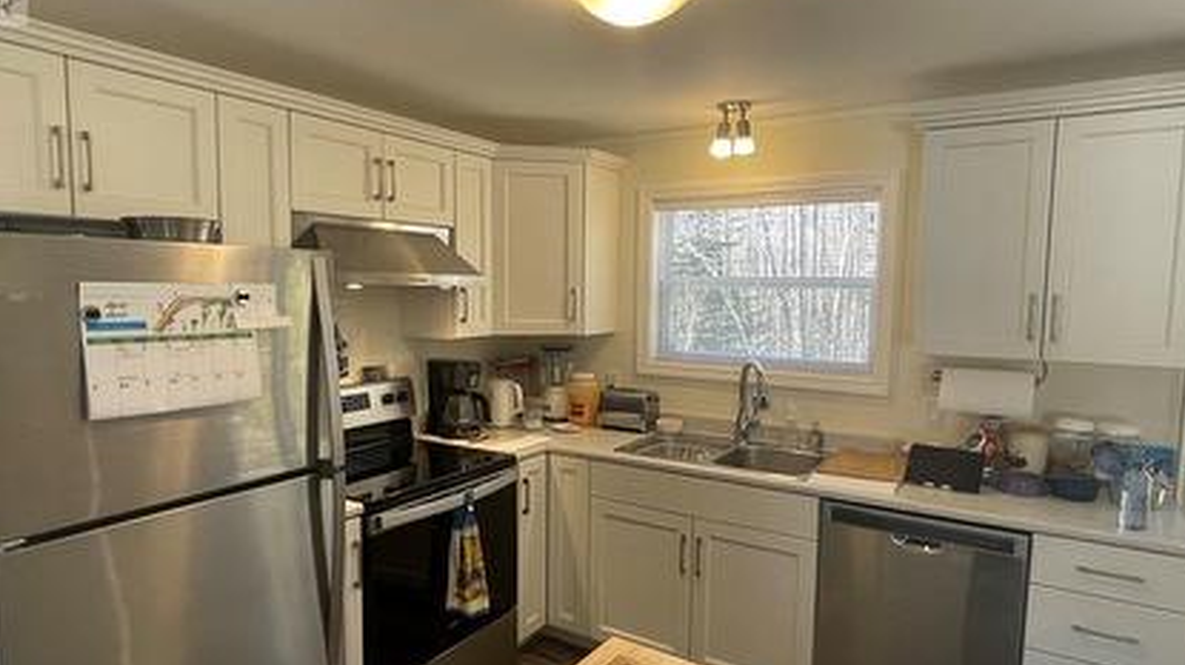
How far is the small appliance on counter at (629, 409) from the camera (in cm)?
324.2
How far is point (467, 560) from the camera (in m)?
2.45
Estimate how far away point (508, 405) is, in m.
3.27
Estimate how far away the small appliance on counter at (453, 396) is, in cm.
312.5
